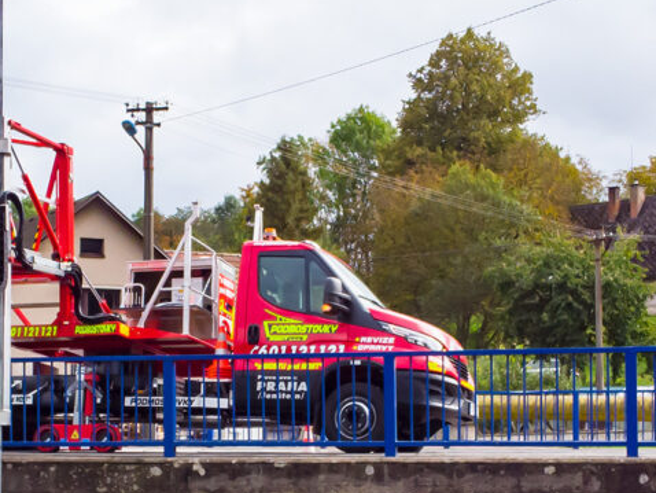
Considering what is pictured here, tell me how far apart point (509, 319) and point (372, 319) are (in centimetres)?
2684

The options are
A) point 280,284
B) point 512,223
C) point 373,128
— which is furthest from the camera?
point 373,128

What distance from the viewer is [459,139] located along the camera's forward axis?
5711 centimetres

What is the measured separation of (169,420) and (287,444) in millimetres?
1159

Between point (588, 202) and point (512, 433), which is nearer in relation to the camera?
point (512, 433)

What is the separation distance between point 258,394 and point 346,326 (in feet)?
5.18

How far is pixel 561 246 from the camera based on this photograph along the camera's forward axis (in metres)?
41.4

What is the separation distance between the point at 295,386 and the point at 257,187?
49141 millimetres

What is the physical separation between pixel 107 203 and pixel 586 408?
29.9 meters

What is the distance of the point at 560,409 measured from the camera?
11.1 meters

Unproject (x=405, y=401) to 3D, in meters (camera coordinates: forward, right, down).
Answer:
(12.83, 0.78, 1.57)

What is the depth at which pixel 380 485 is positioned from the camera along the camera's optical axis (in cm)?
1028

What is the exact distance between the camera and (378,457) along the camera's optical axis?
34.3ft

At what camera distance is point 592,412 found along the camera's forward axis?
35.2 feet

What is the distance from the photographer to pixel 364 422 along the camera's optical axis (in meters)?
12.4

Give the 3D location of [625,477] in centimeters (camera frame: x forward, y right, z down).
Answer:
(979, 226, 177)

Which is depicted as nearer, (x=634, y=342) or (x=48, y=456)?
(x=48, y=456)

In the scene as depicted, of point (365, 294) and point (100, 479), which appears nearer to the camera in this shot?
point (100, 479)

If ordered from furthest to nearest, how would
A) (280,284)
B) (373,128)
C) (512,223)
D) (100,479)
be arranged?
(373,128)
(512,223)
(280,284)
(100,479)

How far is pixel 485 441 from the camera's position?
10.9 m

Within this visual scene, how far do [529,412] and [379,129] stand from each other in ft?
209

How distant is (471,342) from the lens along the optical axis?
154 feet

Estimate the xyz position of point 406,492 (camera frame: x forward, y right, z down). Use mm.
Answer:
(10193, 639, 1987)
